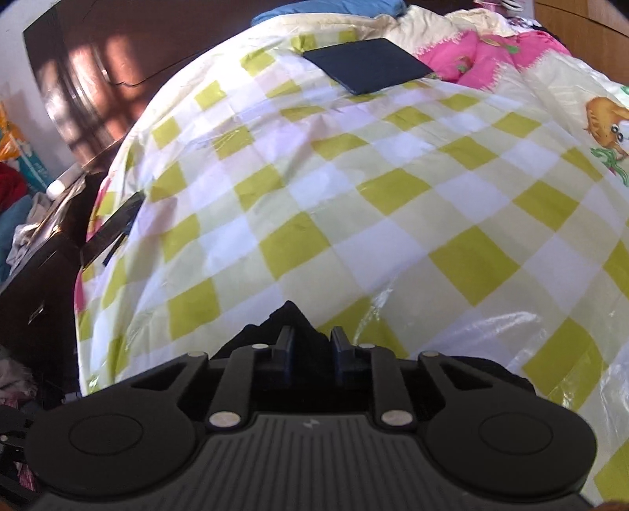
viewer distance to the checked bed cover located at (x=354, y=203)	26.3 cm
the headboard located at (x=102, y=74) depth estimate	47.6 cm
depth of point (x=383, y=321)	18.7 cm
